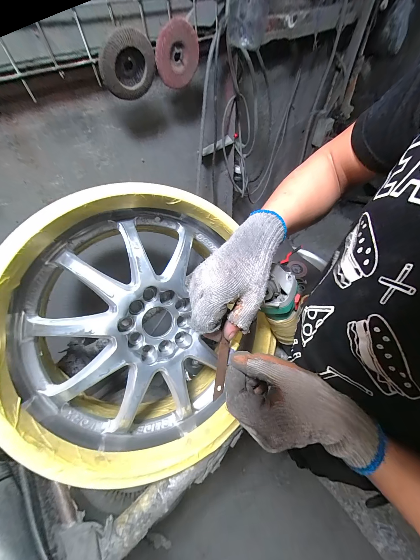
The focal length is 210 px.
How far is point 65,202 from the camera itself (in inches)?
12.16

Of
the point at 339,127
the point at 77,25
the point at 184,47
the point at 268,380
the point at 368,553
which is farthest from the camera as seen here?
the point at 339,127

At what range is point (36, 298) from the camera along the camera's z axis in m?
0.356

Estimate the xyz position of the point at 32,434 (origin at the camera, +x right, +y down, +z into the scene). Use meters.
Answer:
(-0.246, 0.215, 0.289)

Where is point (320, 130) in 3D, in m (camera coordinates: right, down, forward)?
(0.473, -0.637, 0.889)

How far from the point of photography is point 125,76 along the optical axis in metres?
0.365

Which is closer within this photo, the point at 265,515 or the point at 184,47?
the point at 184,47

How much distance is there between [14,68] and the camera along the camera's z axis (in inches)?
11.63

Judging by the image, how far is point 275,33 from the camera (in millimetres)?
531

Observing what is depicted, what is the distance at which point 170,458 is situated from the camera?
14.02 inches

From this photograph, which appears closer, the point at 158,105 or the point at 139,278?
the point at 139,278

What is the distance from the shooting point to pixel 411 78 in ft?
0.726

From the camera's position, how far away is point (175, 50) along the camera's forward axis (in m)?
0.380

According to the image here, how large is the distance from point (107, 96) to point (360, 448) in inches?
25.28

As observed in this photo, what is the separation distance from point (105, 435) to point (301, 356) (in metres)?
0.367

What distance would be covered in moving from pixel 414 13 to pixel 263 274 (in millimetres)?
1891

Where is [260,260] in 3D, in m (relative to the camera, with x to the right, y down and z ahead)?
(0.057, -0.023, 0.237)

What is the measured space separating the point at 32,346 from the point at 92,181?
1.225 feet

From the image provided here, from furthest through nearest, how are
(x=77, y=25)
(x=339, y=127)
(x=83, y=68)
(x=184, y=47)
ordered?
(x=339, y=127)
(x=184, y=47)
(x=83, y=68)
(x=77, y=25)

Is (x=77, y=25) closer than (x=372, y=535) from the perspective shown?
Yes

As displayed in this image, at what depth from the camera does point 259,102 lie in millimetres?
668

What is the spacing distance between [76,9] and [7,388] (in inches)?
21.58

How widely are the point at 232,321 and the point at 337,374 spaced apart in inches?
6.23
